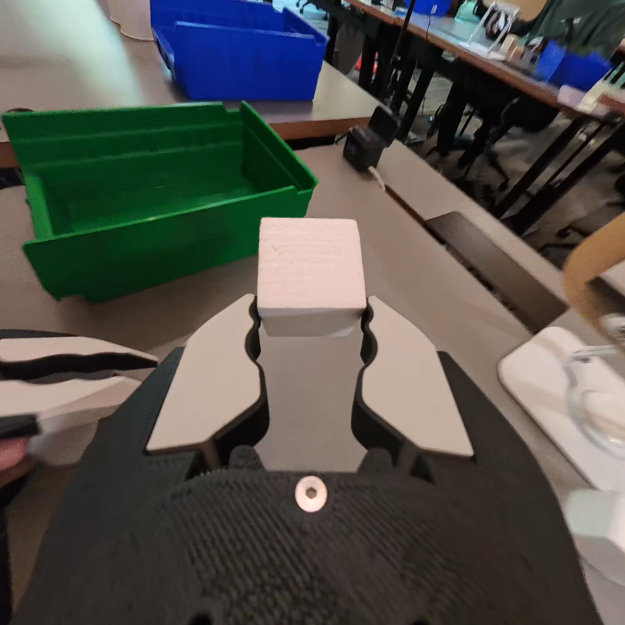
Query: Of the surface at (332, 220) and the surface at (34, 186), which is a longer way from the camera?
Result: the surface at (34, 186)
Query: Is it the case that the surface at (476, 180) lies farther from the camera than the surface at (33, 96)?
Result: yep
Query: What's the distance to the surface at (526, 183) from the camera position? A rough figure will do.
Result: 159 cm
Query: The surface at (93, 289) is how far from the camera? A rough figure will do.
Result: 27 cm
Query: How far apart are the surface at (93, 289) and the surface at (34, 186) in real space, point to point? A rough figure will do.
Result: 16 cm
Query: For this image, determine the depth of the surface at (350, 464). A rough figure will do.
Result: 25 cm
